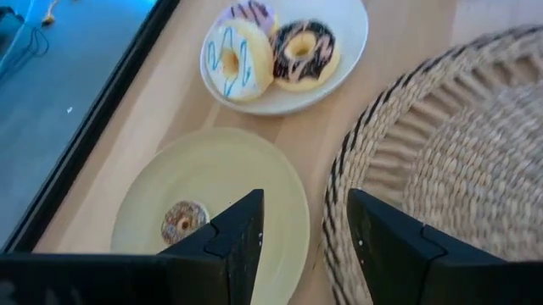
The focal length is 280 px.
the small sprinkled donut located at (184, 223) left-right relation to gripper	left
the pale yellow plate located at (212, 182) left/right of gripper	left
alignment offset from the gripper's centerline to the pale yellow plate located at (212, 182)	left: 7 centimetres, then down: 7 centimetres
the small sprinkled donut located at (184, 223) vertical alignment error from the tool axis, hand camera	down: 9 centimetres
